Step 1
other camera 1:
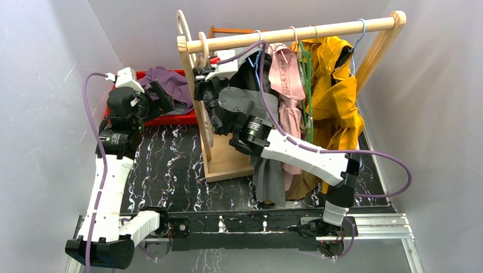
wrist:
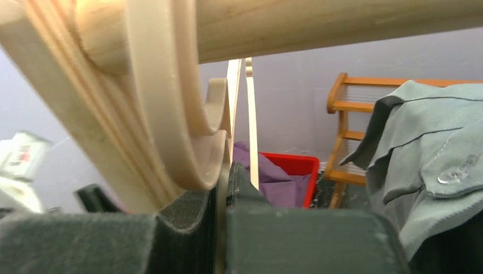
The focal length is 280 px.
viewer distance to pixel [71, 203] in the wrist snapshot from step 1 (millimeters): 574
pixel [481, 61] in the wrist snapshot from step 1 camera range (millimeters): 487
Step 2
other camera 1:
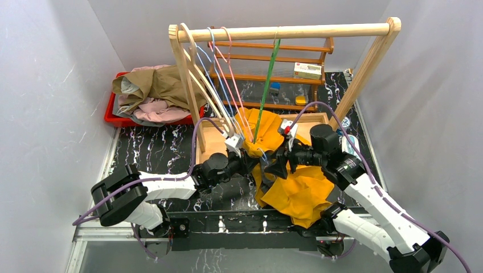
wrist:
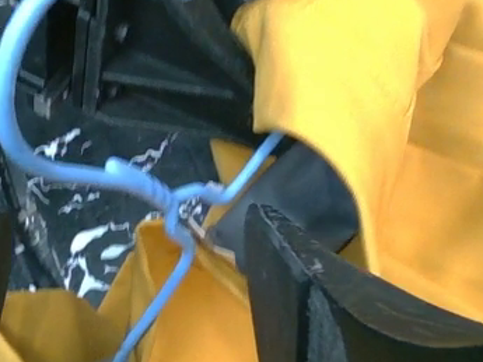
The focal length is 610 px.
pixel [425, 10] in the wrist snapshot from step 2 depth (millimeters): 203
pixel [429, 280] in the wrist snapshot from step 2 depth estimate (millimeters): 277
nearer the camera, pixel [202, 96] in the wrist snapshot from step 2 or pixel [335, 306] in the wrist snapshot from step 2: pixel [335, 306] in the wrist snapshot from step 2
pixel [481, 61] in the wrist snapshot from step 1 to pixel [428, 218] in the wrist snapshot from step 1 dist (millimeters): 526
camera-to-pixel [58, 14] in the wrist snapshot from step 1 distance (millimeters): 72
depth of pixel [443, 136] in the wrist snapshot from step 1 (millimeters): 166
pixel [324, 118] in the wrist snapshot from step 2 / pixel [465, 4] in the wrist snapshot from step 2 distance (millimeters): 111
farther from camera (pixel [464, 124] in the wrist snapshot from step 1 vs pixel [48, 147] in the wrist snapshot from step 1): pixel [48, 147] in the wrist snapshot from step 1
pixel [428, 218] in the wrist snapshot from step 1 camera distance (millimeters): 126
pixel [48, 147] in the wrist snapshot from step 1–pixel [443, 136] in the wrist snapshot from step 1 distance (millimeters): 294
